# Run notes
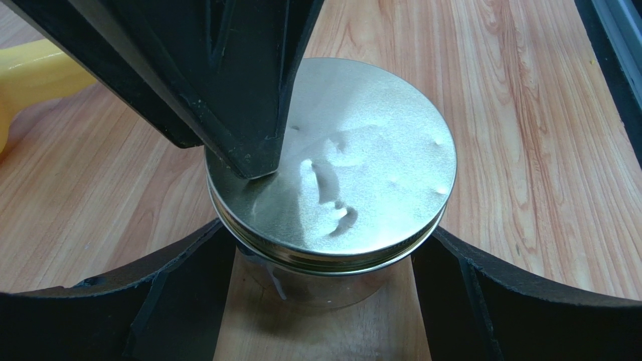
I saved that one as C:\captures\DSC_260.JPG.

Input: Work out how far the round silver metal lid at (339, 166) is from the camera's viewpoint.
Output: 9.9cm
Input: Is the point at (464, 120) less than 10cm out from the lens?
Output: No
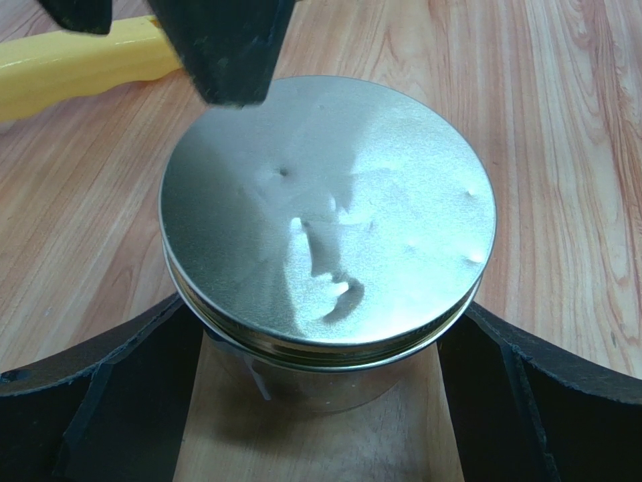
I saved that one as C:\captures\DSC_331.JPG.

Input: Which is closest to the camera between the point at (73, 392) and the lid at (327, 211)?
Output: The point at (73, 392)
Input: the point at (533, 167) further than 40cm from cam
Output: No
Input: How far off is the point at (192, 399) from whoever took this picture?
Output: 14.3cm
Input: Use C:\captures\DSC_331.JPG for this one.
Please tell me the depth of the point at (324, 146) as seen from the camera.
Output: 11.1cm
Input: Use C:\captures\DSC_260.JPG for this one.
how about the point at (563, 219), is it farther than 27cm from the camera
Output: No
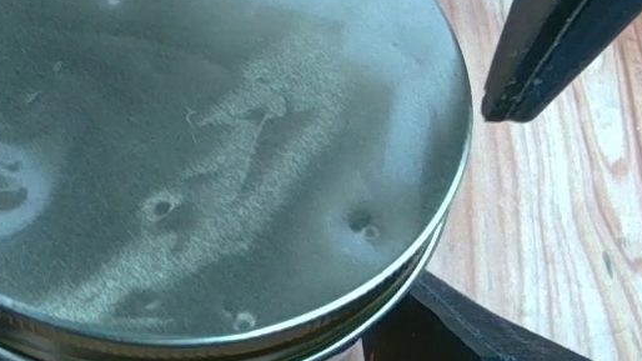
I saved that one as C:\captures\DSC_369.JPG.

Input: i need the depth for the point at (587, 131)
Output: 20.7cm
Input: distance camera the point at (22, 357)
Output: 8.8cm
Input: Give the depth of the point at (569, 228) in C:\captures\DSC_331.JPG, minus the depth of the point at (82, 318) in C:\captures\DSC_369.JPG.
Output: 10.1cm
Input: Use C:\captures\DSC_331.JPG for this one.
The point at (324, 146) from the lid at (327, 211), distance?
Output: 2.0cm
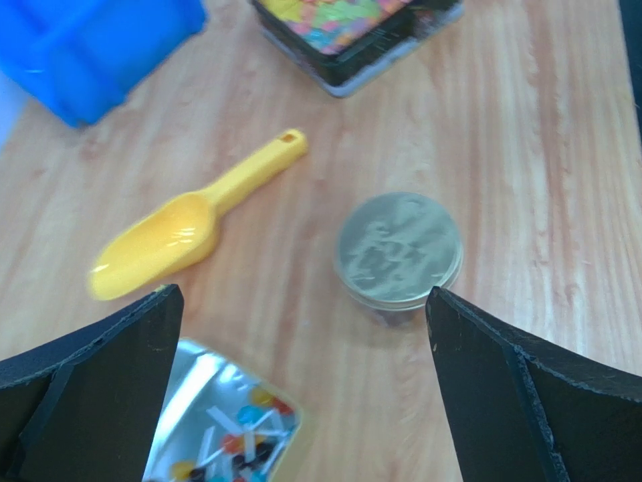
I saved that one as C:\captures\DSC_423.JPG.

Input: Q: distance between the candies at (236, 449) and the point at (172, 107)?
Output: 38.2cm
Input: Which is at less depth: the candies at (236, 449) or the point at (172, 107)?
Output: The candies at (236, 449)
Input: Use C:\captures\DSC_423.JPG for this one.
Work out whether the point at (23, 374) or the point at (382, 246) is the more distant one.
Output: The point at (382, 246)
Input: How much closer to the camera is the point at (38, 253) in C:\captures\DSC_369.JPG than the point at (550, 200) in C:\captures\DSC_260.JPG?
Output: 9.1cm
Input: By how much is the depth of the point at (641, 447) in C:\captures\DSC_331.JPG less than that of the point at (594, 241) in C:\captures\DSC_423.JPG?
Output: 27.6cm
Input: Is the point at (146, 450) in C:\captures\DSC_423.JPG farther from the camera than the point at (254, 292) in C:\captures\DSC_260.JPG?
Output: No
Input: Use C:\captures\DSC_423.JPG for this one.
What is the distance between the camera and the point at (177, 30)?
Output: 53.7cm
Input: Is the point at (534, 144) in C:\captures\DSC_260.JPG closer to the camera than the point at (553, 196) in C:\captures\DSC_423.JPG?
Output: Yes
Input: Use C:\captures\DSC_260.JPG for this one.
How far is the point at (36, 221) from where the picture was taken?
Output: 15.7cm
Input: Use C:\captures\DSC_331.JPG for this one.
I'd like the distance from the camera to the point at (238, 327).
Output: 9.0cm
